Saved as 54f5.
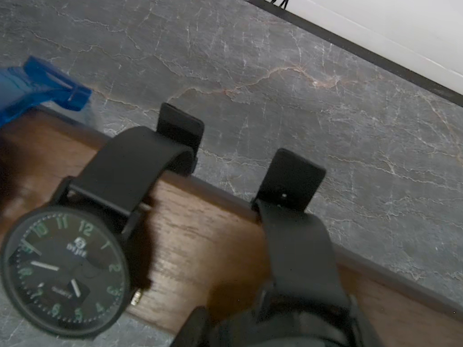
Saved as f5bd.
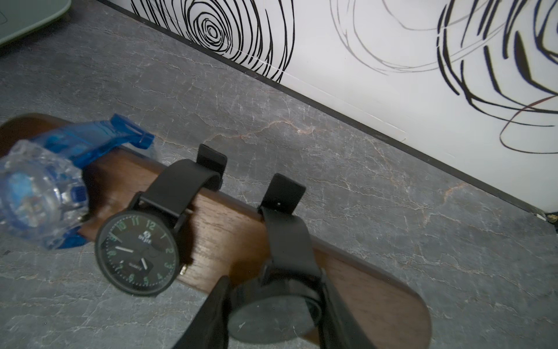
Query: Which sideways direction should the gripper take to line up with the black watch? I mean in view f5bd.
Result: left
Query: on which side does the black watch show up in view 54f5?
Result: left
